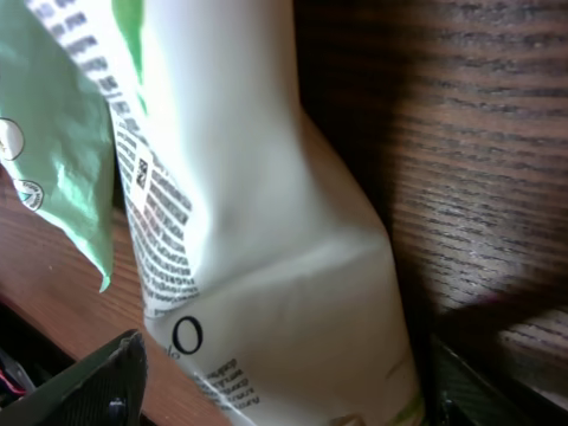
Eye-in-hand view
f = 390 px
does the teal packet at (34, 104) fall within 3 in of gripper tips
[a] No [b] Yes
a
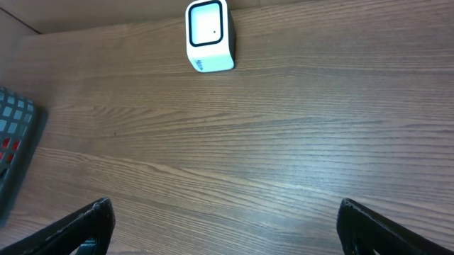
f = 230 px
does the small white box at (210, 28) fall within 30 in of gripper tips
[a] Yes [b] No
a
